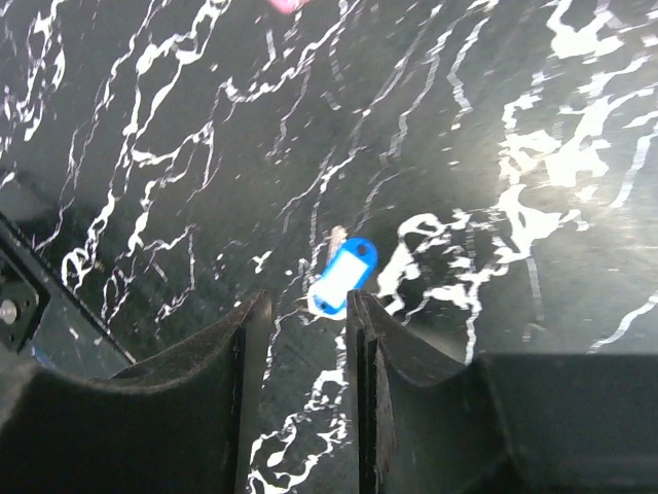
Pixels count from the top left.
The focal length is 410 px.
The z-distance from the camera to the surface at (182, 226) is 27 centimetres.
Looking through the camera, the surface at (396, 39) is about 21 centimetres away.
From the lens, the surface at (442, 44) is about 20 centimetres away.
Of the two, the surface at (178, 303) and the surface at (324, 412), the one nearest the camera is the surface at (324, 412).
Comparing the surface at (318, 49) and the surface at (508, 186), the smaller distance from the camera belongs to the surface at (508, 186).
The distance of the surface at (396, 39) from the surface at (318, 49) is about 4 centimetres.
